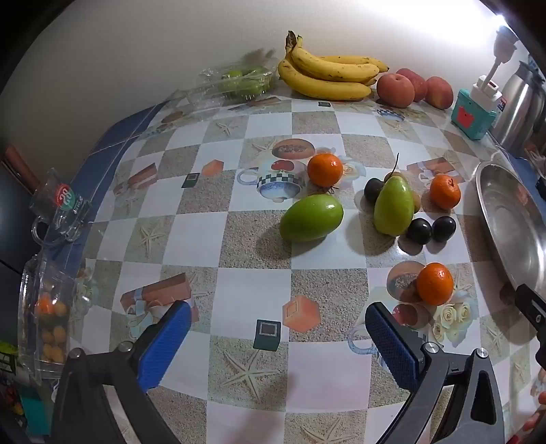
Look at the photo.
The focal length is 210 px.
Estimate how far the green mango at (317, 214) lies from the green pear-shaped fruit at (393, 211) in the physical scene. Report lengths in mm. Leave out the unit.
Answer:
65
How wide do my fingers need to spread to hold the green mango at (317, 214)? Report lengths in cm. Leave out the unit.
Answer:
3.6
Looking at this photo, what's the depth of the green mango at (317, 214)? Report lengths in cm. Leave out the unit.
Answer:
16.4
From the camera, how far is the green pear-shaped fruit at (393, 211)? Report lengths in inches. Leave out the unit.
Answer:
6.1
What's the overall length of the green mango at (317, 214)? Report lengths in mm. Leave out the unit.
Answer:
55
